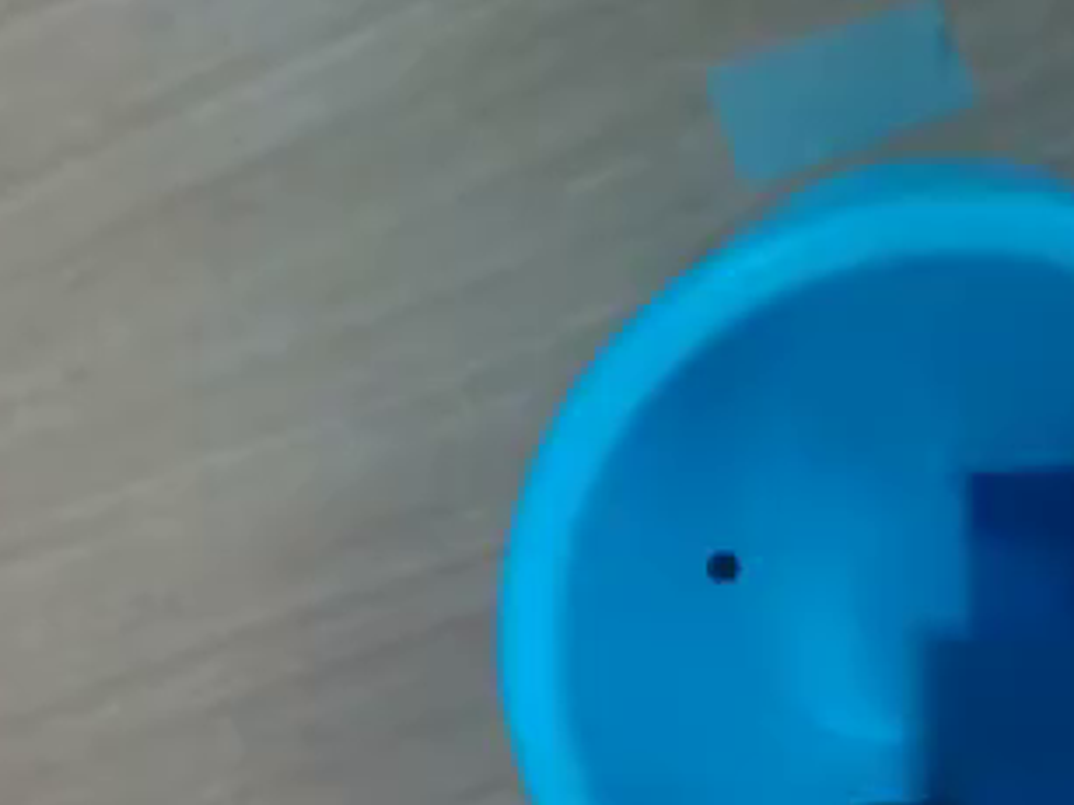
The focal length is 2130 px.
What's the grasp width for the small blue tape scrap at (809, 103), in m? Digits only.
0.017
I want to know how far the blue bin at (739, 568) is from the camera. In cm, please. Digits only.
29.4
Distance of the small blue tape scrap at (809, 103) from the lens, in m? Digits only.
0.289
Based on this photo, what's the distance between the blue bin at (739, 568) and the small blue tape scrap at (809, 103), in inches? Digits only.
2.6
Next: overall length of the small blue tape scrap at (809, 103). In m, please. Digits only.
0.033
